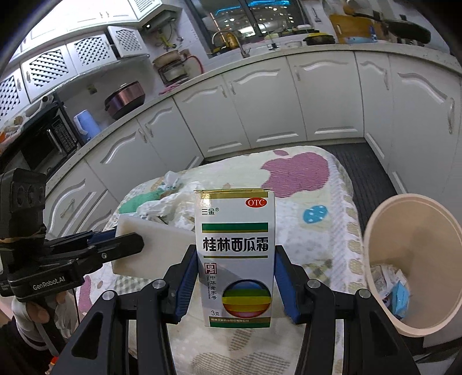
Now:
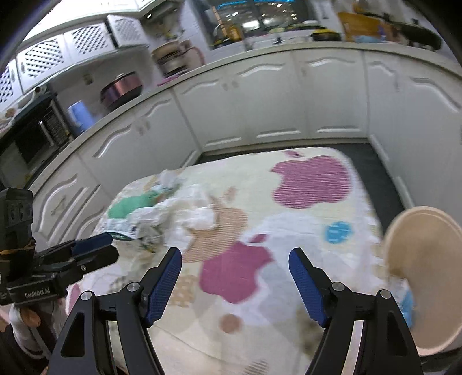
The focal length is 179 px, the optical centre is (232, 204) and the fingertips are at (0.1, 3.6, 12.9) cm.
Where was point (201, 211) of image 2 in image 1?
[200, 202]
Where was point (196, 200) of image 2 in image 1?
[196, 193]
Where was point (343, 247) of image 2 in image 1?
[318, 225]
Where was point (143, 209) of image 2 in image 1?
[151, 202]
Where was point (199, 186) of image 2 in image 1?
[199, 183]
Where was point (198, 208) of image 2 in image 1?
[198, 200]
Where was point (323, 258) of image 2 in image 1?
[300, 235]
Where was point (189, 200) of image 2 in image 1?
[190, 194]
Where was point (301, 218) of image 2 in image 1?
[284, 205]
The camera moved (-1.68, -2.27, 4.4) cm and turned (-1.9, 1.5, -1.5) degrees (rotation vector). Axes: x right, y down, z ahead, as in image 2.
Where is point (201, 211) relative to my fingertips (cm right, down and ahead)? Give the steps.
Match in image 1: (200, 202)
Lens distortion: small
With the camera's turn undone = (200, 202) rotated by (1.9, -1.5, 1.5) degrees = (195, 195)
Parallax in y = 195 - 211 = -16 px
Pixels from centre = 195 - 204 = -9 px
Depth = (focal length × move down - pixels from centre × move ahead) / parallax = (179 × (-2.27) - (-9) × 4.4) / (-16) = (-406.33 - (-39.6)) / (-16) = -366.73 / (-16) = 22.9 cm
Right of the camera = (x - centre x) × depth / focal length = (201 - 232) × 22.9 / 179 = -4.0 cm
Down from the camera = (y - centre y) × depth / focal length = (211 - 204) × 22.9 / 179 = 0.9 cm
Offset = (right, down, depth) - fingertips = (-4.0, 0.9, 22.9) - (0.1, 3.6, 12.9) = (-4.1, -2.7, 10.0) cm
Would the fingertips close on that exact spot? no
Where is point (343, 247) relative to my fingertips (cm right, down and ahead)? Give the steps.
Match in image 1: (318, 225)
Lens distortion: too large to triangulate
Depth ≈ 15.8 cm
Right of the camera ≈ 11.7 cm
Down from the camera ≈ 4.5 cm
Offset = (right, down, depth) - fingertips = (11.7, 4.5, 15.8) - (0.1, 3.6, 12.9) = (11.6, 0.9, 2.9) cm
Would the fingertips close on that exact spot? no
